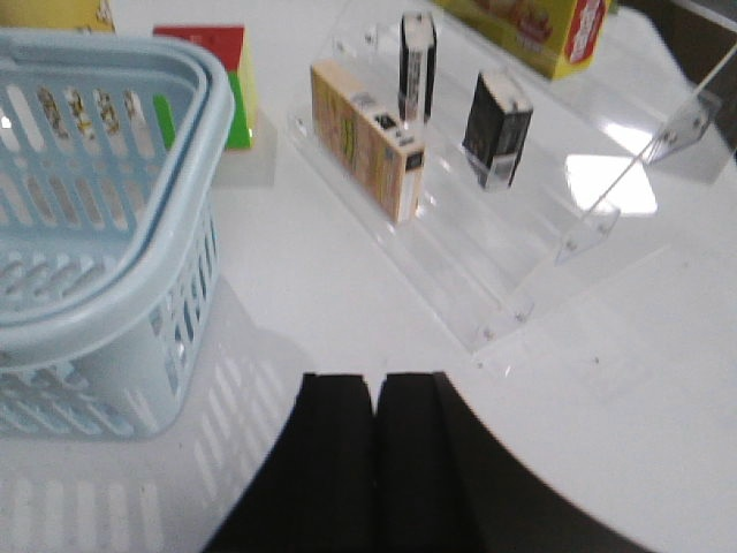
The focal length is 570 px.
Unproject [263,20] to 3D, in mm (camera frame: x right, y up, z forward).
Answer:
(-132, 315, 742)

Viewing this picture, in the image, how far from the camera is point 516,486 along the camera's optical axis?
0.08 meters

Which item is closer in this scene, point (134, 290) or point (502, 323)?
point (134, 290)

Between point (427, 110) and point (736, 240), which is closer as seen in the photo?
point (427, 110)

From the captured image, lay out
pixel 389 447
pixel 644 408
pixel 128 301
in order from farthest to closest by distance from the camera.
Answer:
pixel 644 408 → pixel 128 301 → pixel 389 447

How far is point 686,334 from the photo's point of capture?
0.45 meters

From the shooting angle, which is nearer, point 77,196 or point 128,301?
point 128,301

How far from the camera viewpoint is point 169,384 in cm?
34.6

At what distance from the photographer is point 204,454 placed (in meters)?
0.38

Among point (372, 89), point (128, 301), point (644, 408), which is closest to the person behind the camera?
point (128, 301)

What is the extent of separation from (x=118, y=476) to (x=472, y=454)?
0.34 meters

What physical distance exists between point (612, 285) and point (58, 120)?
43.9cm

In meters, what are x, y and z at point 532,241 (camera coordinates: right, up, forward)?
(0.149, 0.019, 0.505)

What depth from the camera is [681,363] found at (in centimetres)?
43.0

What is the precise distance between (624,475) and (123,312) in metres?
0.33

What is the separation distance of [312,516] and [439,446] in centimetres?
2.7

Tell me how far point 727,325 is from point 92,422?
0.47 m

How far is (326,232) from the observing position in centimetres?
50.3

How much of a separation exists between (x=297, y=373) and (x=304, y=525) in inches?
13.69

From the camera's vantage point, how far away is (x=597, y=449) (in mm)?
385

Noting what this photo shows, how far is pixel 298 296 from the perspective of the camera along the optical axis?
18.01 inches

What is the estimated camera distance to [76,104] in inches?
15.19

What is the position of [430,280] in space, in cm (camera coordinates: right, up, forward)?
(5.4, -1.5, 47.2)
